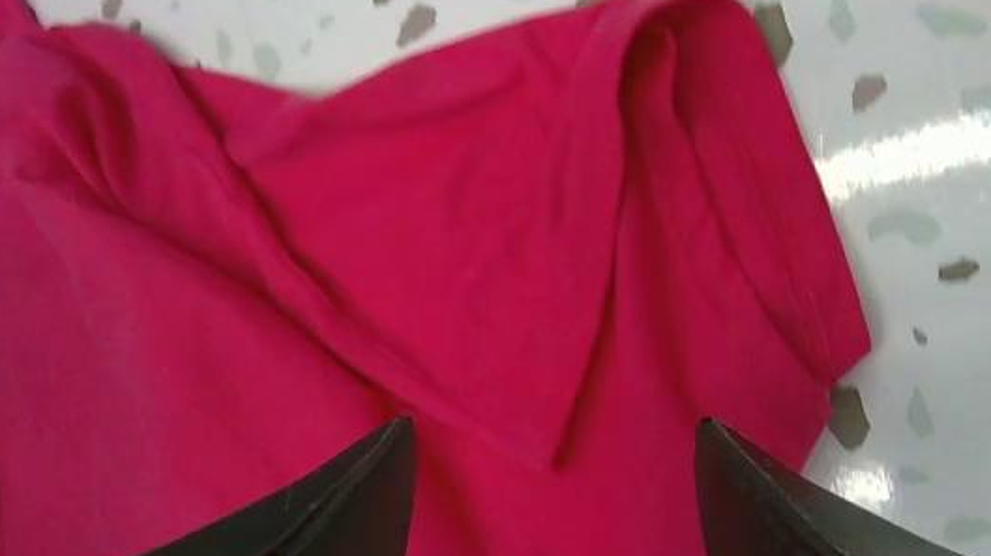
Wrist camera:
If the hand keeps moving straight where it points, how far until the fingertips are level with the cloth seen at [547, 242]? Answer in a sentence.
Projected onto the approach axis, the distance from the fingertips to the cloth seen at [547, 242] comes to 11.2 cm.

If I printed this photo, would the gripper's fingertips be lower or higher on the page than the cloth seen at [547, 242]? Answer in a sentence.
In the photo, the gripper's fingertips appear lower than the cloth seen at [547, 242].

